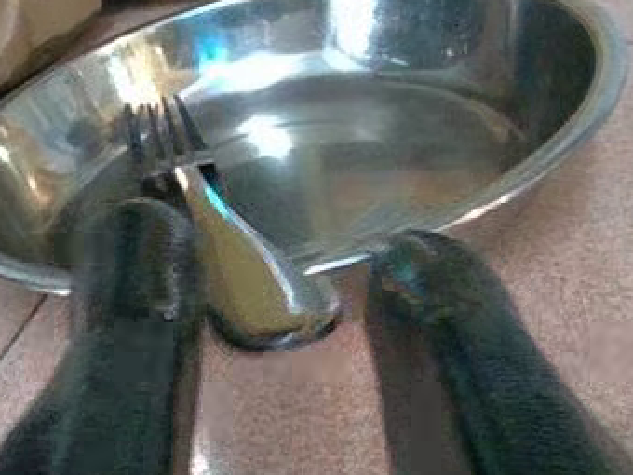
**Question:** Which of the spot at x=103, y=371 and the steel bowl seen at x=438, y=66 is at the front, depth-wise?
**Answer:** the spot at x=103, y=371

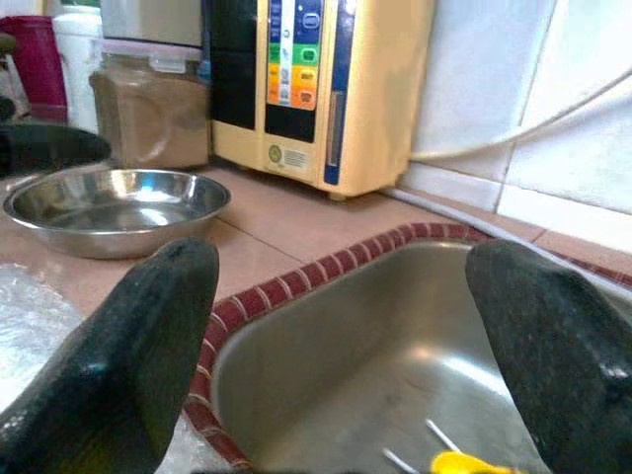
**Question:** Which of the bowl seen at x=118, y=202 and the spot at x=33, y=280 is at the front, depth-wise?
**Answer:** the spot at x=33, y=280

